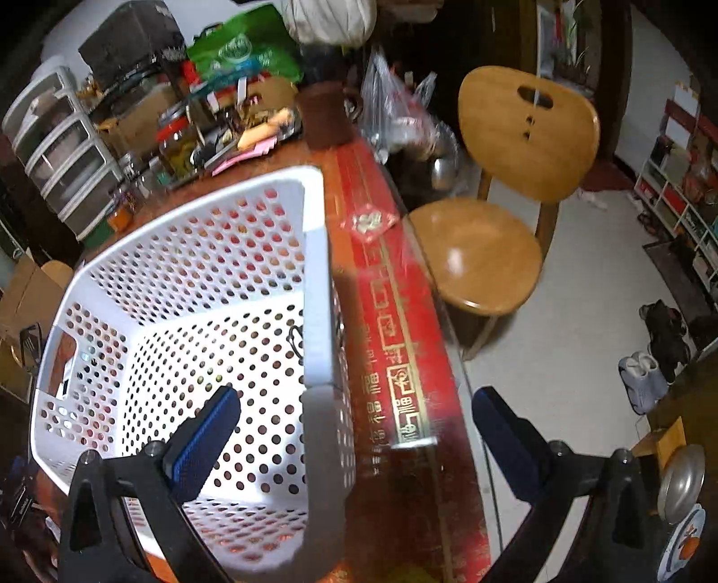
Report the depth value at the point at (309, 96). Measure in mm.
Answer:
351
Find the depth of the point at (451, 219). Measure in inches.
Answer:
31.1
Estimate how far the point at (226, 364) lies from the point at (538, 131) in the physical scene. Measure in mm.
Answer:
809
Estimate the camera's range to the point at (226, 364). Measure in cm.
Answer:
22.7
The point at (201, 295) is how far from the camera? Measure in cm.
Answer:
24.9
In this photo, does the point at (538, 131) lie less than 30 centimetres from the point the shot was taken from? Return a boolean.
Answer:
False
